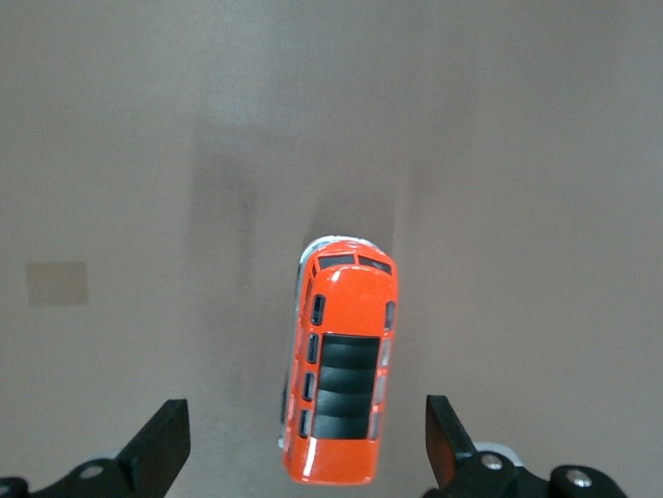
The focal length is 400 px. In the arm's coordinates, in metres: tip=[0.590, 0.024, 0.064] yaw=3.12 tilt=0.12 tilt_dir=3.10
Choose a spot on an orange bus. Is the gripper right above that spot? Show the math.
Orange bus: at (346, 296)
Going straight down, the gripper lands at: (306, 384)
Offset right in the picture ~ 0.019 m
Offset up in the picture ~ 0.041 m
Picture right, in the arm's axes = (cos(yaw), sin(yaw)) = (cos(3.12), sin(3.12)) = (-1.000, 0.022)
Picture up, in the arm's axes = (-sin(yaw), cos(yaw)) = (-0.022, -1.000)
Move = offset right * picture right + offset up * picture up = 0.019 * (-1.000, 0.022) + 0.041 * (-0.022, -1.000) = (-0.020, -0.041) m
Target = tip + move = (0.590, 0.024) + (-0.020, -0.041) = (0.570, -0.017) m
Distance to move = sqrt((-0.020)**2 + (-0.041)**2) = 0.046 m
Lined up (within 0.02 m)? 0.046 >= 0.02, so no
